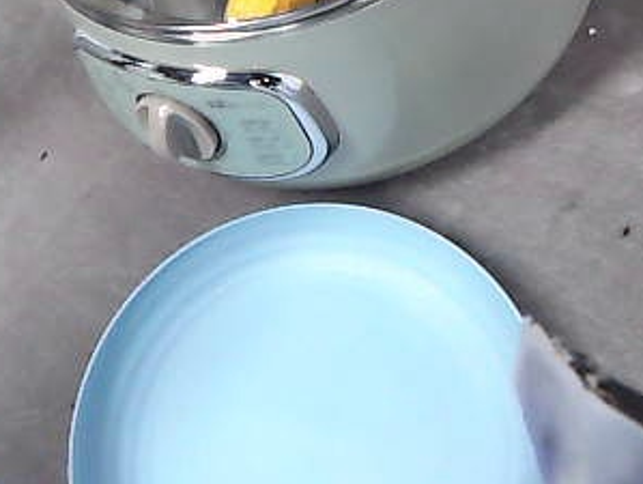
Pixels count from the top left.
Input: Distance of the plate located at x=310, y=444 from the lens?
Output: 414 mm
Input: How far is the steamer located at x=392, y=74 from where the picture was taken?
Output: 374 mm
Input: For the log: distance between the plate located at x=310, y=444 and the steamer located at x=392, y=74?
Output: 157 mm
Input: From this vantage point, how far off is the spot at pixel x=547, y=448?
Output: 131 mm
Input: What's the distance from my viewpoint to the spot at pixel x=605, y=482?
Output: 118 mm
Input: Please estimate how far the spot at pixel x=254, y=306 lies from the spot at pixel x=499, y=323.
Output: 110 mm
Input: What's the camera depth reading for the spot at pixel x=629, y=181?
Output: 433 mm
